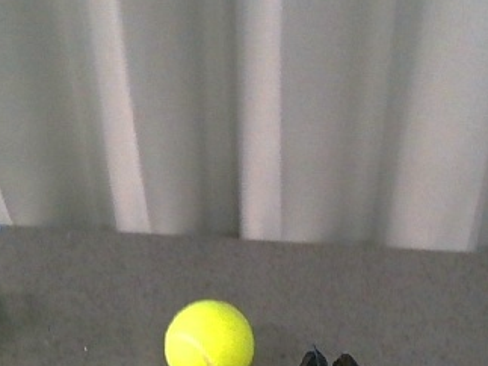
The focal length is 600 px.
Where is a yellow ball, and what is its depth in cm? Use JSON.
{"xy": [210, 334], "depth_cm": 43.6}
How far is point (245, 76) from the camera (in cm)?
56.4
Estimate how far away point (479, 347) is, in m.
0.52
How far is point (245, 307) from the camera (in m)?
0.56
